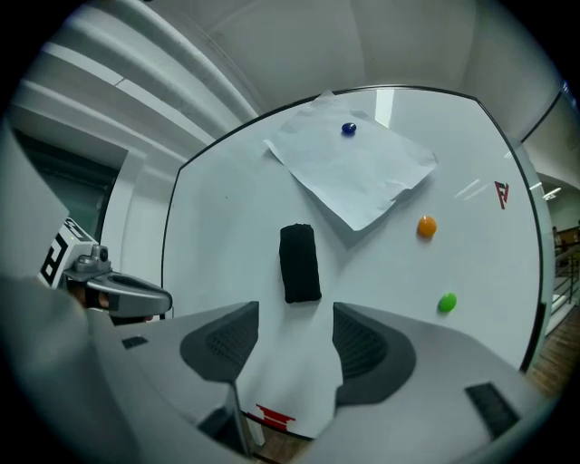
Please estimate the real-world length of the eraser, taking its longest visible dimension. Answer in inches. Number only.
4.3

